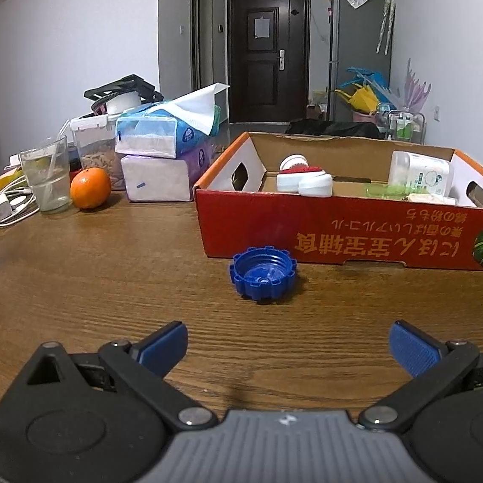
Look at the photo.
gripper aperture needed for the blue toothed cap at pixel [261, 268]?
1: 32 millimeters
2: 52 millimeters
2: 52 millimeters
how far apart the red cardboard box at pixel [242, 210] and the blue toothed cap at pixel [261, 268]
1: 167 millimeters
2: 53 millimeters
3: 94 millimeters
4: 30 millimeters
2: 53 millimeters
